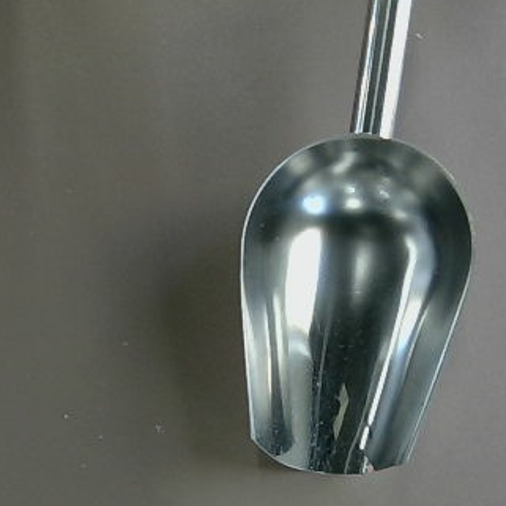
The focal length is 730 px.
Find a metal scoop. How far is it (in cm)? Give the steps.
Location: (355, 238)
Edge pixels: (245, 226), (468, 226)
Size in pixels = 468 - 245 = 223 px
Physical size ≈ 9.2 cm
Distance = focal length × physical size / size in pixels = 730 × 9.2 / 223 = 30.1 cm
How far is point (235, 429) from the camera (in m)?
0.336
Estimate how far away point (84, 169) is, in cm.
34.4
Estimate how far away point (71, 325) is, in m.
0.339
